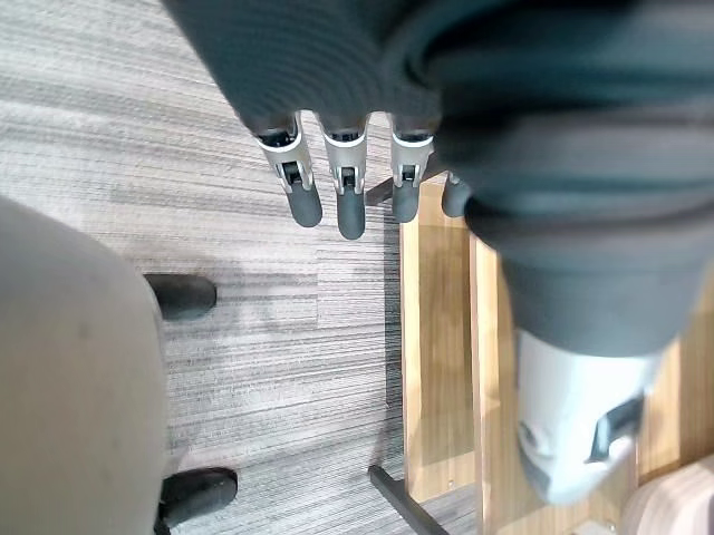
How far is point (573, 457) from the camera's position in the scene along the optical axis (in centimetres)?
7.3

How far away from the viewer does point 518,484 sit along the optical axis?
1.355 ft

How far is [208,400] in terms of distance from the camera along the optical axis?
52.1cm

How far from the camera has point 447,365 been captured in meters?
0.597

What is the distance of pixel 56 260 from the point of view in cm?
15.2

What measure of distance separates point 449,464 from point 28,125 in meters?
0.798

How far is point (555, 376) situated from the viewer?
0.219 feet

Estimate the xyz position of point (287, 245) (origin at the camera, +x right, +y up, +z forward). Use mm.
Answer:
(-136, 54, 577)

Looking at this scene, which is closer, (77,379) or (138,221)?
(77,379)

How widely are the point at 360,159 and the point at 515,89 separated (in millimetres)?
97

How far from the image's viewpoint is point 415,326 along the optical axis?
0.577 m

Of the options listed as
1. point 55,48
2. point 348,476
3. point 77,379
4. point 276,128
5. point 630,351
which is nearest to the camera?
point 630,351

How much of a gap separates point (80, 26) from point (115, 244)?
0.979ft

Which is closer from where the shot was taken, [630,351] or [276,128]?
[630,351]

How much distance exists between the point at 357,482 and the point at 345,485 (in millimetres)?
26

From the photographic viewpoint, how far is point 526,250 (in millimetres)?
59

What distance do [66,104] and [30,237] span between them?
1.480ft

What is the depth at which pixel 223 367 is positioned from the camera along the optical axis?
0.531 metres

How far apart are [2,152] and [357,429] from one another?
661 mm

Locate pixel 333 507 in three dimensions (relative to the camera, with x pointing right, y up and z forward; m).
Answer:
(-0.061, -0.417, 0.613)

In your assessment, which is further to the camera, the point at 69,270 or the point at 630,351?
the point at 69,270

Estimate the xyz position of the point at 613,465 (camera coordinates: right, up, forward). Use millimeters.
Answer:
(54, -42, 75)

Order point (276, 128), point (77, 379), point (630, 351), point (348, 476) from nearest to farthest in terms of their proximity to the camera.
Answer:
point (630, 351), point (276, 128), point (77, 379), point (348, 476)
